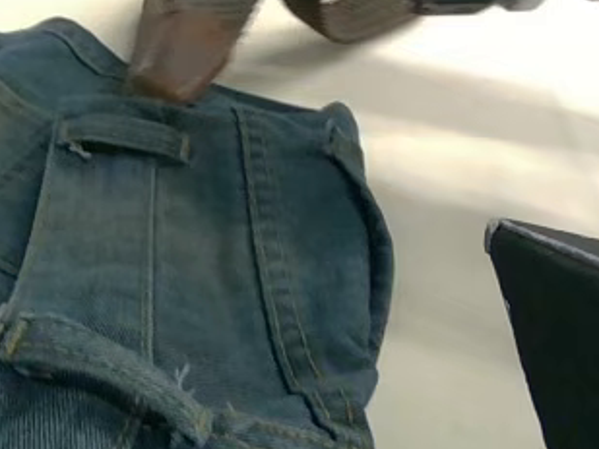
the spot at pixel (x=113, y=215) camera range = 273 millimetres.
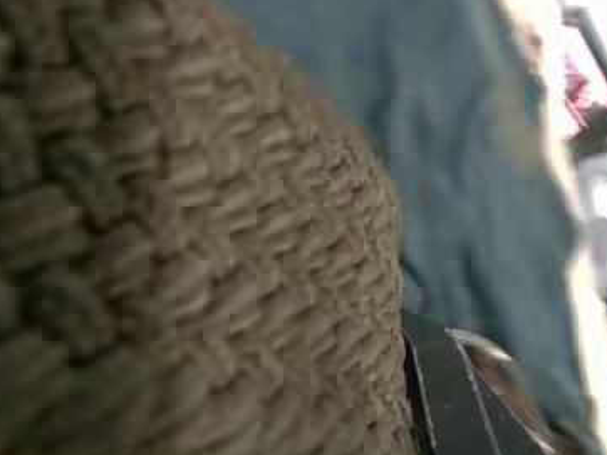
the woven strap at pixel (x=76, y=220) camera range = 49 millimetres.
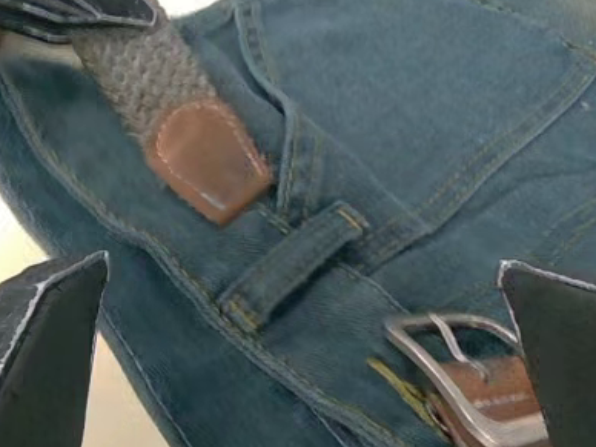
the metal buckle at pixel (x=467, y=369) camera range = 162 millimetres.
